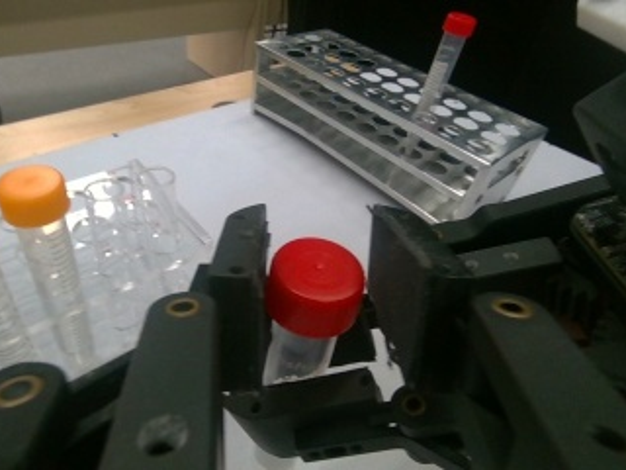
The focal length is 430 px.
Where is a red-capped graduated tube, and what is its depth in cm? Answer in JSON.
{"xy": [317, 275], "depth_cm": 9.5}
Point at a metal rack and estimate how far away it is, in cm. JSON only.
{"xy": [445, 155], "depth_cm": 31.9}
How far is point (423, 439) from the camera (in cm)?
9.4
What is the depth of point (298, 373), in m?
0.120
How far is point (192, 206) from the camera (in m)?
0.325
